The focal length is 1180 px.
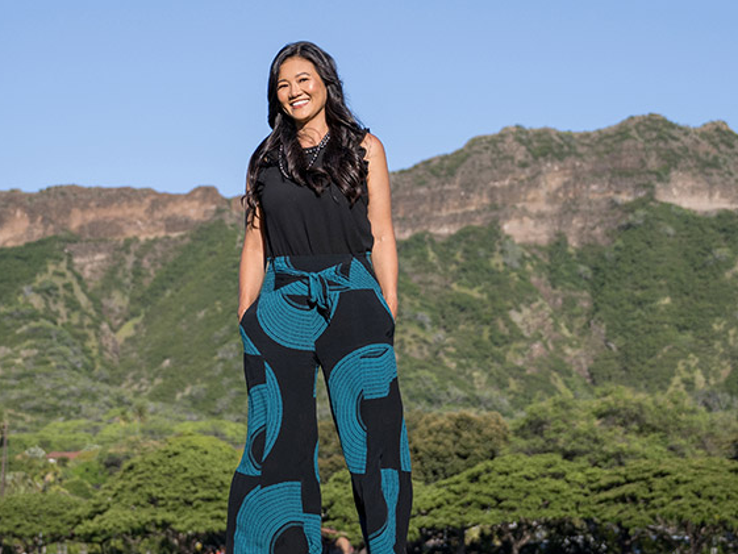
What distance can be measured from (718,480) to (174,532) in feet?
86.8

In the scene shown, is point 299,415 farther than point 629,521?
No

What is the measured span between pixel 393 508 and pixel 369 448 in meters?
0.32

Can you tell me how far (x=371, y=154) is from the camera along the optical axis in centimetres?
630

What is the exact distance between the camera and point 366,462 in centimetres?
583

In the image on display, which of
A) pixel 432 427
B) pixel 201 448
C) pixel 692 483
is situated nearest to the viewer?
pixel 692 483

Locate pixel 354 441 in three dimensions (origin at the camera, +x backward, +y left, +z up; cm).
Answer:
(-588, 7, -81)

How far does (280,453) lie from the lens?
5.95m

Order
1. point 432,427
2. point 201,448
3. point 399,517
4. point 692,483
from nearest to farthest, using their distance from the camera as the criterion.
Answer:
point 399,517
point 692,483
point 201,448
point 432,427

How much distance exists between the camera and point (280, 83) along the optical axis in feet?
21.2

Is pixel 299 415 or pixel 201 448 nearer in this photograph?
pixel 299 415

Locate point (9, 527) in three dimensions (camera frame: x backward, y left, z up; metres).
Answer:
(-60.01, 18.23, -12.68)

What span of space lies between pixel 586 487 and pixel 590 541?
843cm

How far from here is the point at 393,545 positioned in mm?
5739

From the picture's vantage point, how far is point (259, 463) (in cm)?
599

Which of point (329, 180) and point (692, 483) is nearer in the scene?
point (329, 180)

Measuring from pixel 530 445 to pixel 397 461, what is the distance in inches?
2672

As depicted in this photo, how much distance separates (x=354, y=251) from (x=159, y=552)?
213 feet

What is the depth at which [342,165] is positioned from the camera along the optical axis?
614 centimetres

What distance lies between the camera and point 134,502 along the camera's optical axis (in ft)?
191

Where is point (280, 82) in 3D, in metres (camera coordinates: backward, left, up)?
(-6.45, 0.48, 1.07)

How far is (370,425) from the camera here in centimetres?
585

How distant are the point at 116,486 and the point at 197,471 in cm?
463
